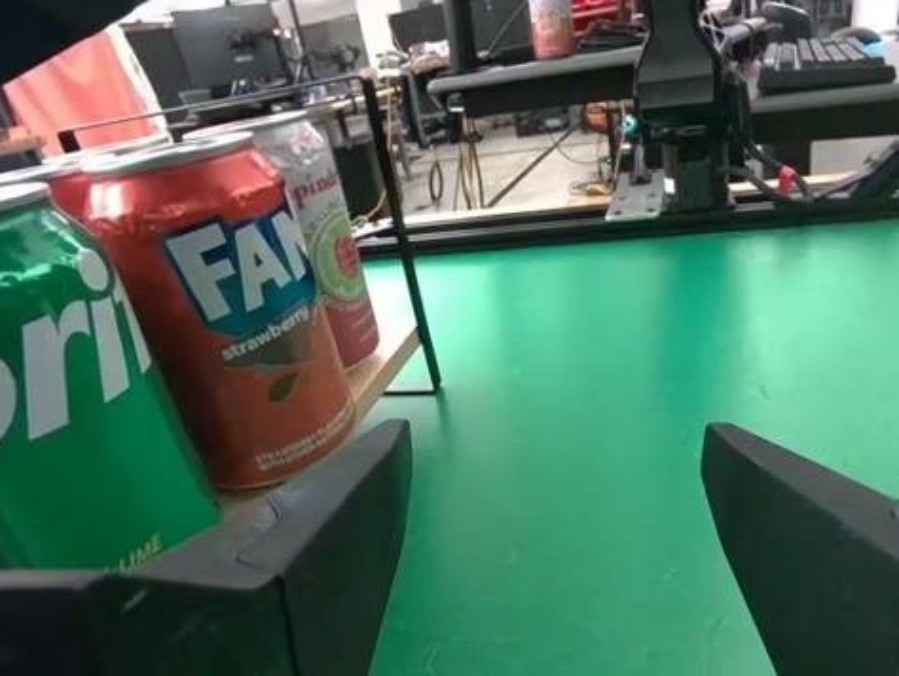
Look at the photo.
### Is the Fanta can at [224, 304] on the gripper's right or left side?
left

### In the left-right direction, how far is the Sprite can at [21, 373] from the fingers (cm)? Round it. Positive means right.
-12

### How far to go forward till I'm level with the Fanta can at [224, 304] (cm)? Round it.
9

